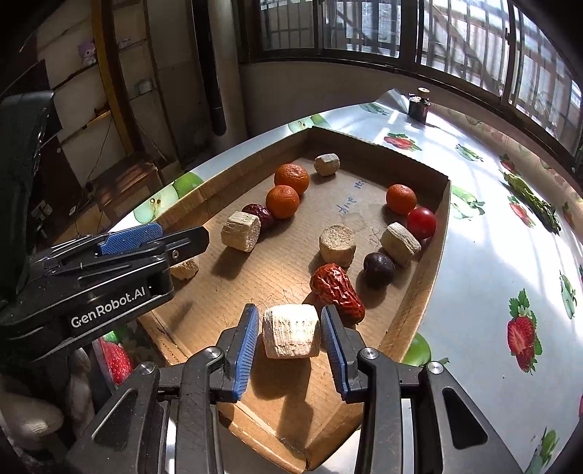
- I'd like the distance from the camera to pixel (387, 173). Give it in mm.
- 251 mm
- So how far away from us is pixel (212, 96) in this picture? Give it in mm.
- 1361 mm
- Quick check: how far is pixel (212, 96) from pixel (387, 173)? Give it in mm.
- 1724 mm
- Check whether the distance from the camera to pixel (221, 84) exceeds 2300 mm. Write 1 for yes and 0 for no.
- 0
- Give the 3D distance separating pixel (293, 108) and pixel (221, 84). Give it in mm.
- 600 mm
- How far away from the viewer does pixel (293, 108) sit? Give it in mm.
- 1448 mm
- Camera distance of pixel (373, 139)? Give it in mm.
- 345 mm
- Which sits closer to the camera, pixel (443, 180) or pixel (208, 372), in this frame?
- Pixel (208, 372)
